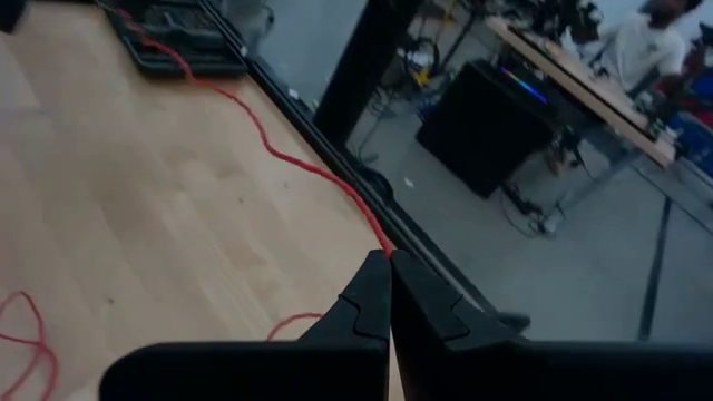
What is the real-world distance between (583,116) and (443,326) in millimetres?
2519

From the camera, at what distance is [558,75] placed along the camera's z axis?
6.521 ft

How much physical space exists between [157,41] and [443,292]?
0.647 m

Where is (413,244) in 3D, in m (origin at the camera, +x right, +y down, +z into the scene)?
(0.077, 0.060, 0.522)

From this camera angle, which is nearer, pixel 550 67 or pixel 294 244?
pixel 294 244

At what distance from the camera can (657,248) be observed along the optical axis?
2.842 m

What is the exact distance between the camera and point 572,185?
2.832m

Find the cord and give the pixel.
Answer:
(276,154)

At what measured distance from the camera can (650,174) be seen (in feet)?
12.828

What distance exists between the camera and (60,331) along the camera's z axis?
0.960ft

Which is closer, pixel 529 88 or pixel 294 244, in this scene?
pixel 294 244

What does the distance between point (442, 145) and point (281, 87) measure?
1699 millimetres

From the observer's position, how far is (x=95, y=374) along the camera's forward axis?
0.934ft

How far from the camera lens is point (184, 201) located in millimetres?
421

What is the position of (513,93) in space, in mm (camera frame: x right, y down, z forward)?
(821, -588, 1933)

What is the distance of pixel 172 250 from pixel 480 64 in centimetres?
203.2

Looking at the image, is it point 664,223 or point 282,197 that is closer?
point 282,197

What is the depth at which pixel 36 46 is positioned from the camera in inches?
18.58
